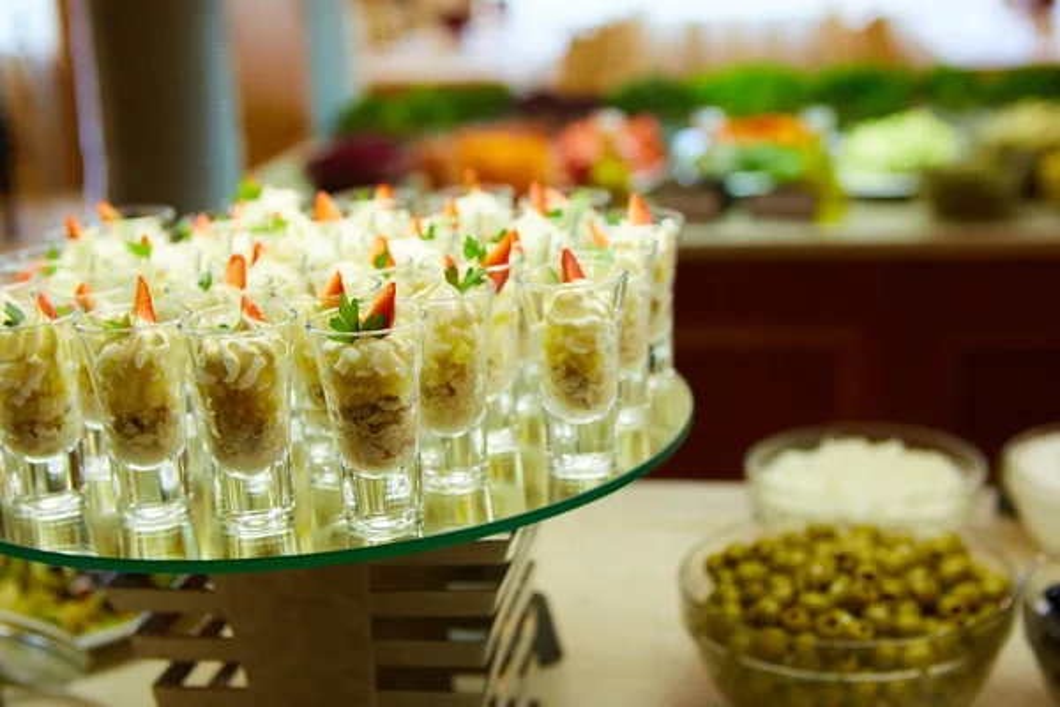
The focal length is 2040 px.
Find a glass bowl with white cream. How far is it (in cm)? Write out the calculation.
Location: (866, 476)
Edges: (746, 474), (984, 478)
Apparent size = √((984 − 746)² + (478 − 474)²) = 238 px
True size ≈ 14.4 cm
Distance from the camera = focal length × true size ÷ apparent size = 2040 × 14.4 ÷ 238 = 123.4 cm
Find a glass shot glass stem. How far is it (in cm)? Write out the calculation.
Location: (582, 446)
Edges: (548, 449), (615, 444)
Apparent size = √((615 − 548)² + (449 − 444)²) = 67 px
True size ≈ 3.0 cm
Distance from the camera = focal length × true size ÷ apparent size = 2040 × 3.0 ÷ 67 = 91.3 cm
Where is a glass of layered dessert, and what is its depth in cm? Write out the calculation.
Location: (142, 407)
Edges: (138, 280), (158, 529)
Apparent size = √((158 − 138)² + (529 − 280)²) = 250 px
True size ≈ 10.7 cm
Distance from the camera = focal length × true size ÷ apparent size = 2040 × 10.7 ÷ 250 = 87.3 cm
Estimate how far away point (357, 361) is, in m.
0.837
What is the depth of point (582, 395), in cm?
91.8
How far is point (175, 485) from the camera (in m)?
0.887
